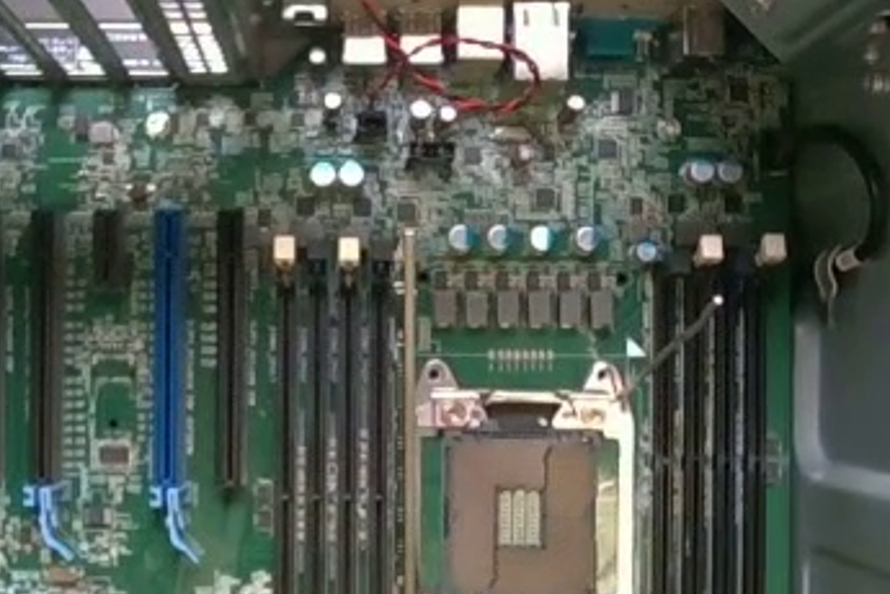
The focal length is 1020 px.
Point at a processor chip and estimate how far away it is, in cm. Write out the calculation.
Position in the image: (522, 494)
Endpoints: (447, 522), (597, 522)
Size in the image = 597 - 447 = 150 px
Real size: about 5.0 cm
Depth = focal length * real size / size in the image = 1020 * 5.0 / 150 = 34.0 cm
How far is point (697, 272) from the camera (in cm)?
33.2
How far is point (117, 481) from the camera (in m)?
0.34
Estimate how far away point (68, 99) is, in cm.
34.3
